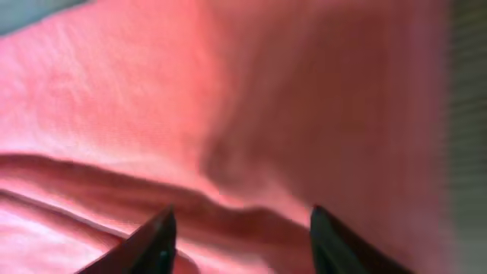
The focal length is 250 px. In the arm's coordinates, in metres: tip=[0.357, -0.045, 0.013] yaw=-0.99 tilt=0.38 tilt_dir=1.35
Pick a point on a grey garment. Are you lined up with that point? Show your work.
Grey garment: pixel (474, 202)
Spot straight below the gripper: (254, 202)
Gap right in the image ≈ 0.085 m
Gap up in the image ≈ 0.010 m
Image right, in the arm's axes = (cos(yaw), sin(yaw)) = (cos(-0.99), sin(-0.99)) = (0.549, -0.836)
Image up, in the arm's axes = (-sin(yaw), cos(yaw)) = (0.836, 0.549)
Move = gap right · image right + gap up · image up = 0.085 · (0.549, -0.836) + 0.010 · (0.836, 0.549) = (0.055, -0.066) m
Target = tip + move = (0.357, -0.045) + (0.055, -0.066) = (0.412, -0.111) m
Length of the move = √(0.055² + (-0.066)²) = 0.086 m
Lined up (within 0.02 m)? 0.086 ≥ 0.02, so no
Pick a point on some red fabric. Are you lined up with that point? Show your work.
Red fabric: pixel (254, 103)
Spot straight below the gripper: (254, 202)
Gap right in the image ≈ 0.000 m
Gap up in the image ≈ 0.045 m
Image right, in the arm's axes = (cos(yaw), sin(yaw)) = (cos(-0.99), sin(-0.99)) = (0.549, -0.836)
Image up, in the arm's axes = (-sin(yaw), cos(yaw)) = (0.836, 0.549)
Move = gap right · image right + gap up · image up = 0.000 · (0.549, -0.836) + 0.045 · (0.836, 0.549) = (0.038, 0.025) m
Target = tip + move = (0.357, -0.045) + (0.038, 0.025) = (0.395, -0.020) m
Length of the move = √(0.038² + 0.025²) = 0.045 m
Lined up (within 0.02 m)? 0.045 ≥ 0.02, so no
